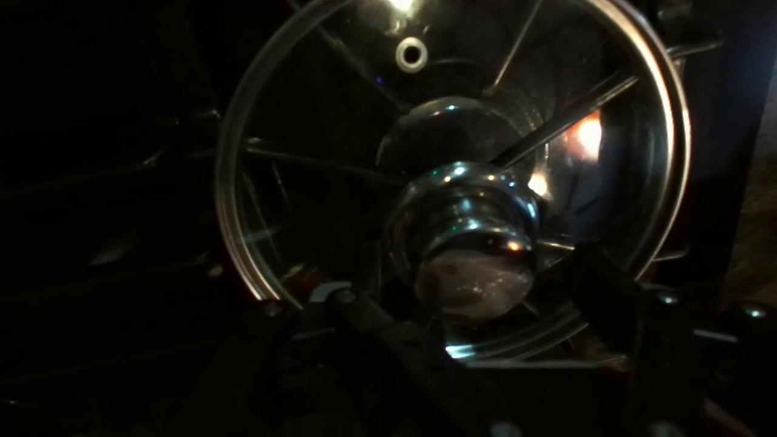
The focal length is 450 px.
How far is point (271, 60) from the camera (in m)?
0.153
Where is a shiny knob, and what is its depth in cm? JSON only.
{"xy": [468, 243], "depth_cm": 15.1}
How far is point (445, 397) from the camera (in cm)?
7.7
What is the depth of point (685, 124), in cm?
17.2
